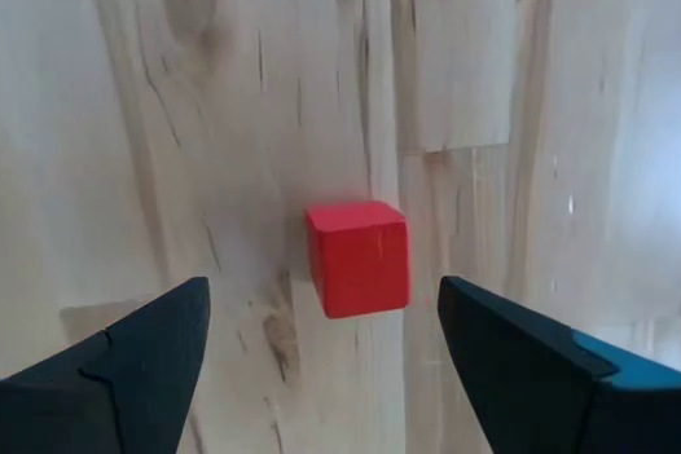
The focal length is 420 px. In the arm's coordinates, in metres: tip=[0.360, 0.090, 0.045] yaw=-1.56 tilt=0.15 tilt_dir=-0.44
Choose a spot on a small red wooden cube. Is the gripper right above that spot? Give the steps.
Small red wooden cube: at (356, 232)
Spot straight below the gripper: (316, 263)
Gap right in the image ≈ 0.012 m
Gap up in the image ≈ 0.010 m
Image right, in the arm's axes = (cos(yaw), sin(yaw)) = (cos(-1.56), sin(-1.56)) = (0.011, -1.000)
Image up, in the arm's axes = (-sin(yaw), cos(yaw)) = (1.000, 0.011)
Move = gap right * image right + gap up * image up = 0.012 * (0.011, -1.000) + 0.010 * (1.000, 0.011) = (0.010, -0.012) m
Target = tip + move = (0.360, 0.090) + (0.010, -0.012) = (0.370, 0.078) m
Length of the move = sqrt(0.010^2 + (-0.012)^2) = 0.016 m
Lined up (within 0.02 m)? 0.016 < 0.02, so yes
